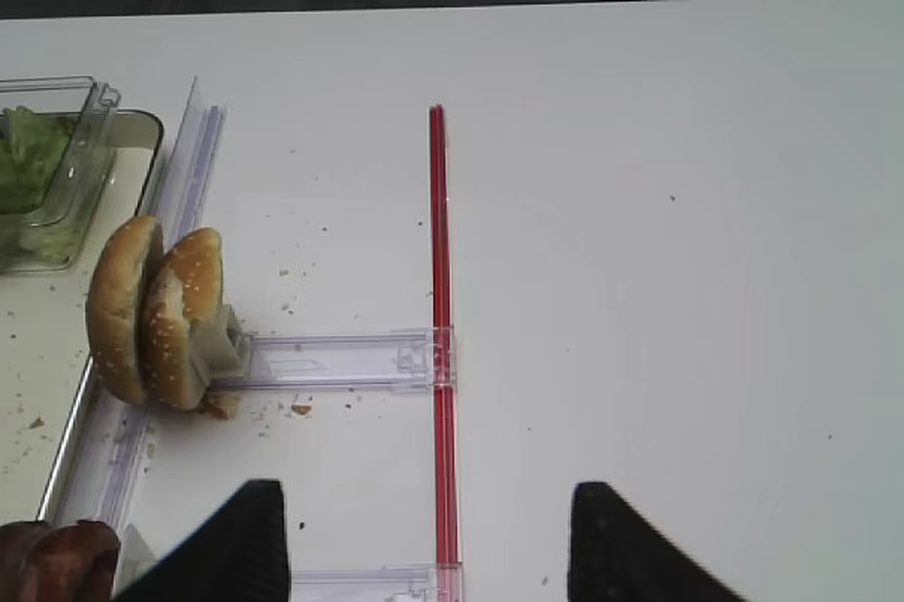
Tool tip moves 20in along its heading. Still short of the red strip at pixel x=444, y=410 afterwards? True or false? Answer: false
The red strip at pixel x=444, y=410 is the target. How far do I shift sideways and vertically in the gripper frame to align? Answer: 0.4in right and 4.1in down
